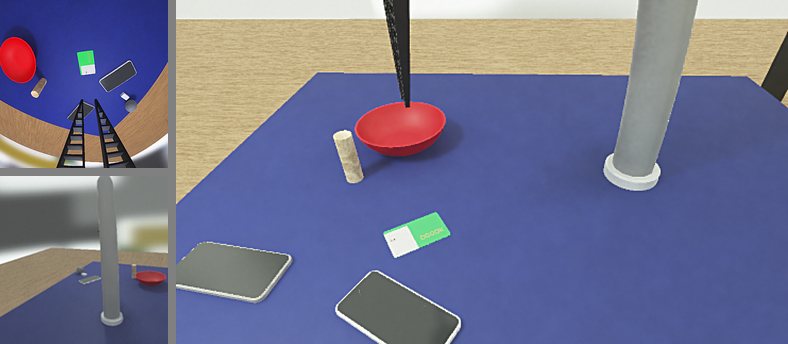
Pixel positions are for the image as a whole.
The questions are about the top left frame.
The block seen at (124, 96) lies at a distance from the card seen at (86, 62) of about 21.8 cm.
The direct distance between the bowl seen at (18, 60) and the ball seen at (130, 105) works out to 50.2 cm.
Point (132, 71) sits 34.3 cm from the camera.
The phone seen at (118, 76) lies at roughly 35.3 cm from the camera.
The distance separating point (96, 25) and the phone seen at (118, 76) is roughly 19.6 cm.
The camera depth at the card seen at (86, 62) is 33.4 cm.
